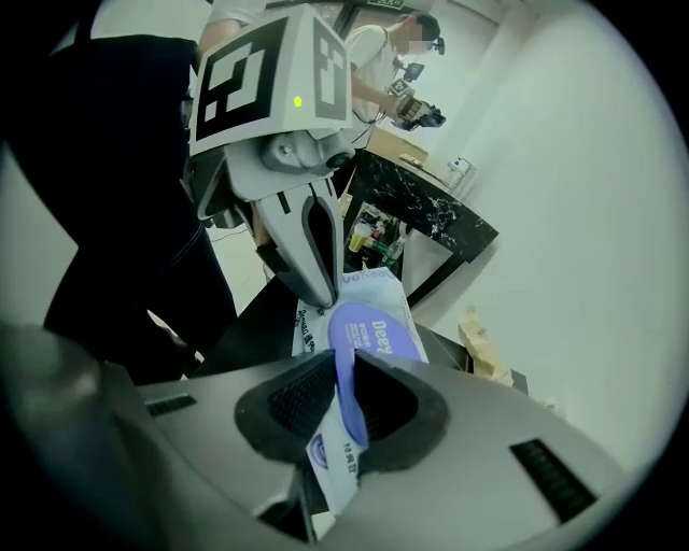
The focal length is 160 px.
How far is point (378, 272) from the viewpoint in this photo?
0.169 metres

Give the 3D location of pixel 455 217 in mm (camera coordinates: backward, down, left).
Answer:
(-421, -167, -336)

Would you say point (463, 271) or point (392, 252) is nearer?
point (463, 271)

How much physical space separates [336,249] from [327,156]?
0.239ft

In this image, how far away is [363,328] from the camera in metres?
0.134

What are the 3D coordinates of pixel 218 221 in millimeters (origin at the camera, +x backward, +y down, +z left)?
(-112, -43, 105)

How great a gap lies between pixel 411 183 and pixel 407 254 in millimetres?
759

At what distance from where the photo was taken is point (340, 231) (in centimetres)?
14.8

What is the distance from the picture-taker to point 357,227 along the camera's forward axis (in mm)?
793

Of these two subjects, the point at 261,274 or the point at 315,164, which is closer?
the point at 315,164

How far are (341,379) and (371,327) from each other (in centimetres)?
4.9

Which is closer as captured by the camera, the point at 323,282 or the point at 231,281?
the point at 323,282

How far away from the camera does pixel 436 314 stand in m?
0.586

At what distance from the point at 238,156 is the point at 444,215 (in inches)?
20.74

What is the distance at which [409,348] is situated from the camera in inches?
5.05

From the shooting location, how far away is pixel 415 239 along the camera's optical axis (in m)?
1.151

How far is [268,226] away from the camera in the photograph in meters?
0.081

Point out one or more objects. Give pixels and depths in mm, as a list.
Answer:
- purple lid (371, 336): 131 mm
